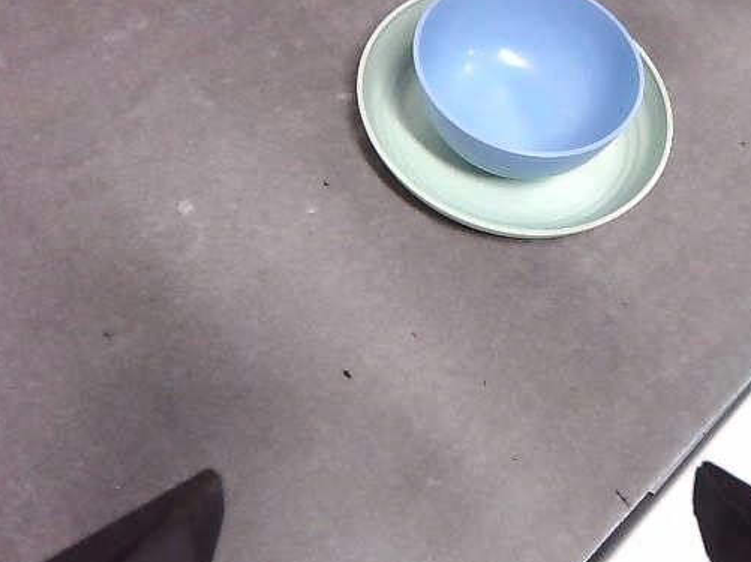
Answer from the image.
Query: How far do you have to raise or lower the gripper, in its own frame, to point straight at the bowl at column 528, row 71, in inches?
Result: 2.7 up
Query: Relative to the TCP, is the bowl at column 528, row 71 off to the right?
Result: Yep.
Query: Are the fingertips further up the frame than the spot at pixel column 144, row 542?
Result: Yep.
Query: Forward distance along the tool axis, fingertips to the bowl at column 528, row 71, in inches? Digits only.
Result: 14.8
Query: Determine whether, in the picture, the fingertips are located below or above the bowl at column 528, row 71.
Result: Below.
